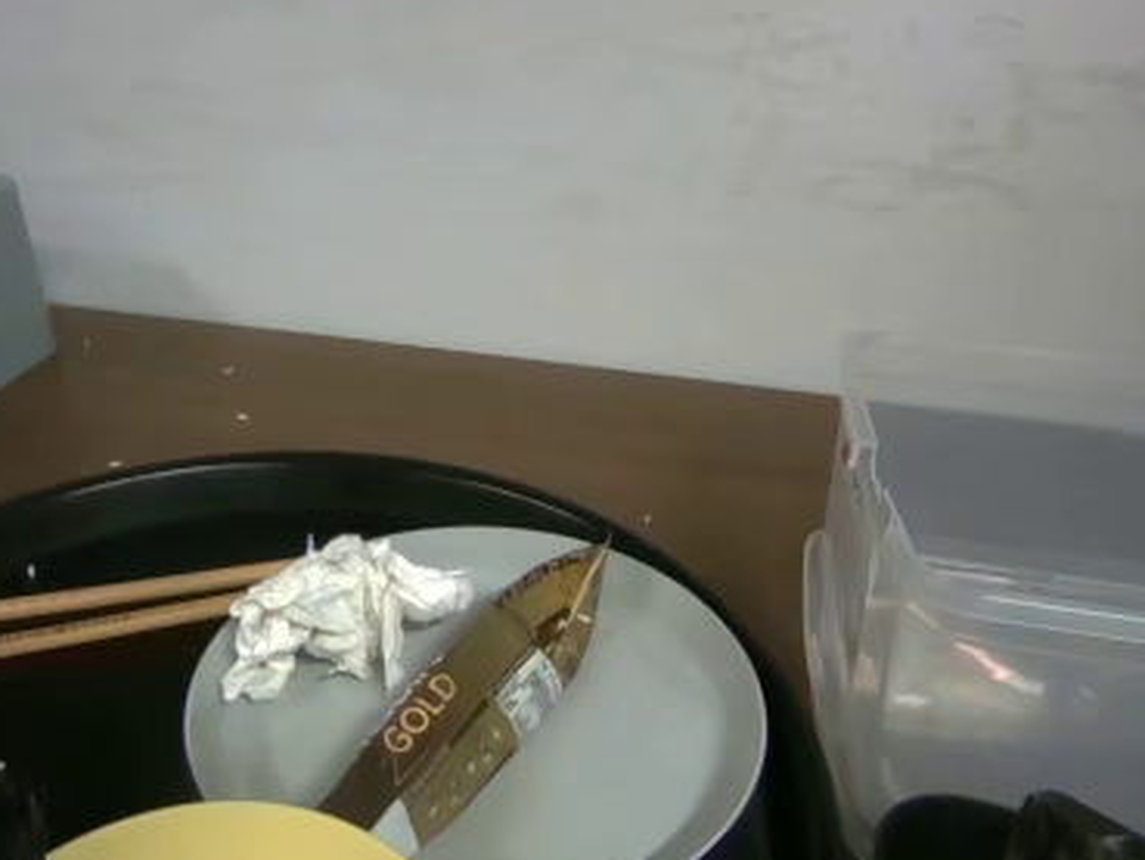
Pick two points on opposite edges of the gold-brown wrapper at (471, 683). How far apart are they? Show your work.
True span: about 3.6 cm
Edge pixels: (441, 658), (525, 728)
Apparent span = sqrt((525 - 441)^2 + (728 - 658)^2) = 109 px
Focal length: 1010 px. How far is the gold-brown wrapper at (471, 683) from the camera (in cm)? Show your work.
Depth = focal length * true span / apparent span = 1010 * 3.6 / 109 = 33.4 cm
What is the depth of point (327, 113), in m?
0.597
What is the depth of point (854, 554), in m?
0.315
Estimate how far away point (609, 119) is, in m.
0.570
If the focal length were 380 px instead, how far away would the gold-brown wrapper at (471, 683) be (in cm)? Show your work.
Depth = focal length * true span / apparent span = 380 * 3.6 / 109 = 12.6 cm
